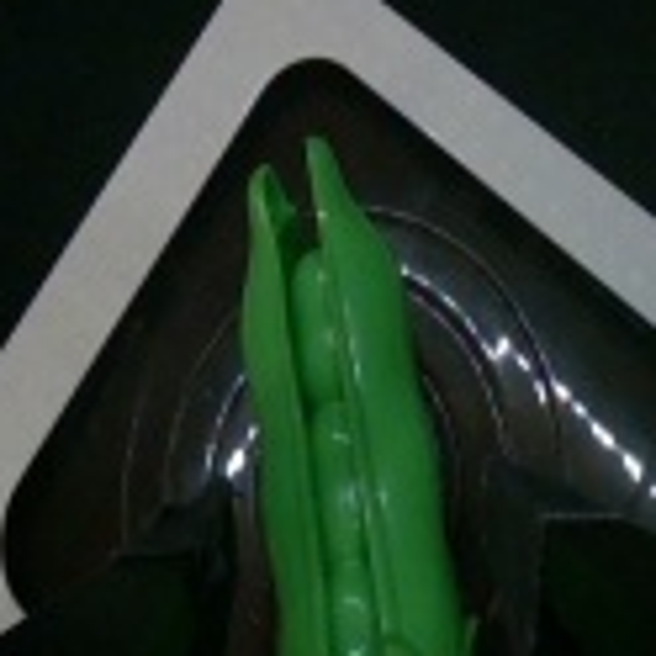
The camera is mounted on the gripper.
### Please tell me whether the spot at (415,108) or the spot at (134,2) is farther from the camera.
The spot at (134,2).

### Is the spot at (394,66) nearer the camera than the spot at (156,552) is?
No.

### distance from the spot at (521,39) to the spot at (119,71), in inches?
4.3 inches.

